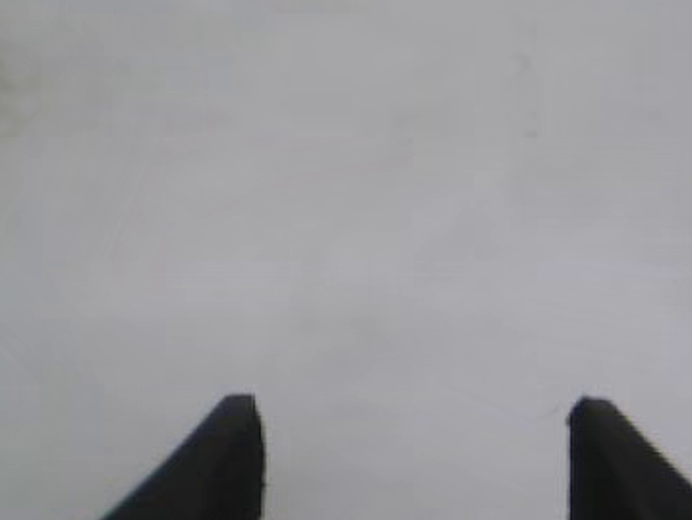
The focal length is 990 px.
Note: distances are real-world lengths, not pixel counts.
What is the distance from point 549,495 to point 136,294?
0.18 meters

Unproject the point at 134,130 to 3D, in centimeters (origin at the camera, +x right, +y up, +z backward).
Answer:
(-9.7, 6.0, -46.2)

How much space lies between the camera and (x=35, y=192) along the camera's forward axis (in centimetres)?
43.9

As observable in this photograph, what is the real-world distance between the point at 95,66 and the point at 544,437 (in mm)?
281

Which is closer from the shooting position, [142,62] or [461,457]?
[461,457]

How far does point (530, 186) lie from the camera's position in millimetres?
435

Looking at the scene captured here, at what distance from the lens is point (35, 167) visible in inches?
17.65

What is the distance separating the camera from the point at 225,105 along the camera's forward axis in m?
0.47

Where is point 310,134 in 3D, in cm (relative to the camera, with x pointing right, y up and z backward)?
(-1.7, 5.8, -45.8)

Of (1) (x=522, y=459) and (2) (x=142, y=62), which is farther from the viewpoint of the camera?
(2) (x=142, y=62)

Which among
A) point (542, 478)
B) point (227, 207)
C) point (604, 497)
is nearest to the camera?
point (604, 497)

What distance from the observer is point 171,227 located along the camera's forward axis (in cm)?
42.5

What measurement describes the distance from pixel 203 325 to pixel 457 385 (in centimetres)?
10.1

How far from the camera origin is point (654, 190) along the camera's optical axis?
43.2 centimetres

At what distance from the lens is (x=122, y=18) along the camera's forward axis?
0.51 m

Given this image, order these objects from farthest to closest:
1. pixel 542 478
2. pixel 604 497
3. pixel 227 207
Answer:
pixel 227 207 > pixel 542 478 > pixel 604 497

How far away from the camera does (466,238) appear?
417mm

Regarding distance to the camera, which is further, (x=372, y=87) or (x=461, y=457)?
(x=372, y=87)

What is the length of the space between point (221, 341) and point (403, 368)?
0.07m

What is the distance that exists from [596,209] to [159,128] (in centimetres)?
20.2

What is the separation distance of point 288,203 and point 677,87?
7.91 inches

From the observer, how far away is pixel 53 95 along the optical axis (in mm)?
476

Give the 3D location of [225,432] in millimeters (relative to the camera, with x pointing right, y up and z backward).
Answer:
(-13, -19, -111)
